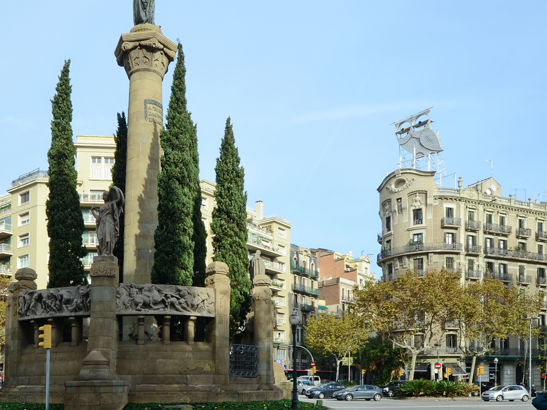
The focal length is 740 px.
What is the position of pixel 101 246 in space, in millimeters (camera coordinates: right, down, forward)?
(-5813, 1394, 24879)

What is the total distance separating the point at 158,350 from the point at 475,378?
59819mm

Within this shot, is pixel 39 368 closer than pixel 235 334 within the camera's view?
Yes

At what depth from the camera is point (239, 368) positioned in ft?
89.3

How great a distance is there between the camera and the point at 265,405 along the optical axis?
25230 millimetres

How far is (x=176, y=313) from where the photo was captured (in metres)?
25.2

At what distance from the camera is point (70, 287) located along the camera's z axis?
2544 centimetres

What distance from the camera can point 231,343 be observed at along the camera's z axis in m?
30.7

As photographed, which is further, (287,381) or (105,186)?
(105,186)

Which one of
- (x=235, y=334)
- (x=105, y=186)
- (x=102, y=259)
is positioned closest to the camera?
(x=102, y=259)

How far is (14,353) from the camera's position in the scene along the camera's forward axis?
26874 mm

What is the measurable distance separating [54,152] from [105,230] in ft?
33.0

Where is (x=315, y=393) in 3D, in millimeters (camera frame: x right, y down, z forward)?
(3134, 14182, 55703)

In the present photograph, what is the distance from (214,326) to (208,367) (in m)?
1.45

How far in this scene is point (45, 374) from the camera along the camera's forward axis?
83.0 ft

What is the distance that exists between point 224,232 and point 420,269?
50961 millimetres

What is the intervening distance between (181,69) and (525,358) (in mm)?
58623

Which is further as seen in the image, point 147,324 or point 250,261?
point 250,261

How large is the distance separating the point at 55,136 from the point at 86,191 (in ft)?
117

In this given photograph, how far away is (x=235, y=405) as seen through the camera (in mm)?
24206

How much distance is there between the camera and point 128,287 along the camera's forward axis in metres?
25.0

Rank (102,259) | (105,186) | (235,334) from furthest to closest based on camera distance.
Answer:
(105,186)
(235,334)
(102,259)

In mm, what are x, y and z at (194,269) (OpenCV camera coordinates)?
(-3472, 2853, 32503)
